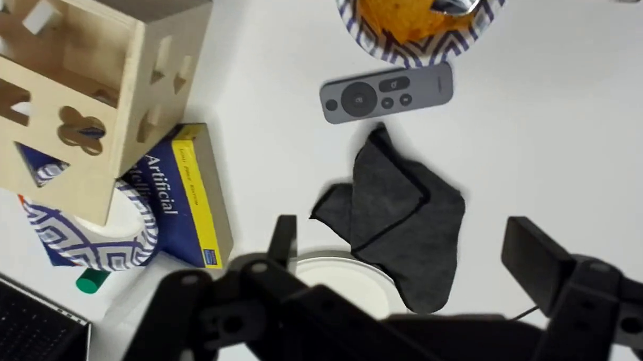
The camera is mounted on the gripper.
[request] Could you estimate how far the spot at pixel (17, 322) is from the camera? A rough figure will do.
[reply] 67 cm
[request] what is distance between the spot at pixel (604, 189) and the remote @ (387, 92)
A rough figure will do.
[reply] 29 cm
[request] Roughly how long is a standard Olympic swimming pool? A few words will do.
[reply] About 50 metres
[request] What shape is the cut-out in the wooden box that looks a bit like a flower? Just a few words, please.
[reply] Four rounded lobes, like a clover
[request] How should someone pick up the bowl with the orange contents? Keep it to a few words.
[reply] Keep it level, by the rim
[request] Which object, the spot at pixel (301, 211) or the spot at pixel (463, 32), has more distance to the camera?
[reply] the spot at pixel (301, 211)
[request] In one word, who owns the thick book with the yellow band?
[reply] Unknown
